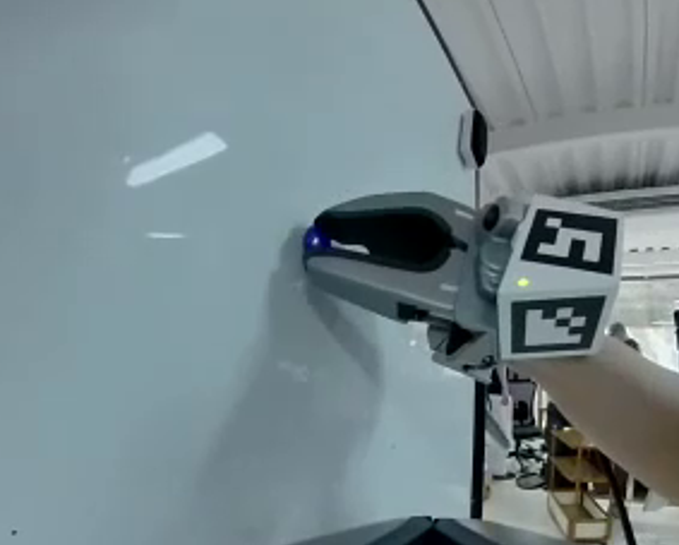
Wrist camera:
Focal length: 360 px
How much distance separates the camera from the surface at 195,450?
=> 18.0 centimetres
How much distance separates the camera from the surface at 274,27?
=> 27.0 centimetres
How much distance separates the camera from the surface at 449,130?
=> 59.4 centimetres
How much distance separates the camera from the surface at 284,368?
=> 24.4 centimetres
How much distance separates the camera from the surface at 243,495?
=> 19.6 centimetres
